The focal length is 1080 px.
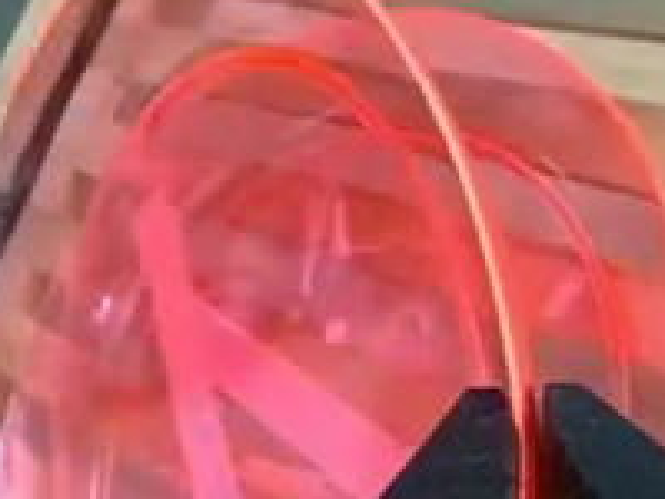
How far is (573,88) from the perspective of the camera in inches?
7.01

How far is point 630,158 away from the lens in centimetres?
16.9

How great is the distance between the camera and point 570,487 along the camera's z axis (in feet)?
0.275

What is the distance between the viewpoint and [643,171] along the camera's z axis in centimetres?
16.8

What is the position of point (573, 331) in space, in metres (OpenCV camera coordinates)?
(0.037, 0.012, 0.161)

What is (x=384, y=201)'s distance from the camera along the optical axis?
16.2cm

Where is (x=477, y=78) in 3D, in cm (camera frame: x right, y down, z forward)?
(2.6, -3.0, 18.8)

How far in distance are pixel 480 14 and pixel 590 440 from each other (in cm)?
11.8

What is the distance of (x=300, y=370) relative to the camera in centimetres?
16.5

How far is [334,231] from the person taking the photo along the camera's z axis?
16.7 cm

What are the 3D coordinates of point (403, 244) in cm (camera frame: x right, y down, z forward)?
(1.1, -0.1, 15.8)

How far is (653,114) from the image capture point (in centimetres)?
17.4

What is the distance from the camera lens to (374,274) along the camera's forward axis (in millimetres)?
161
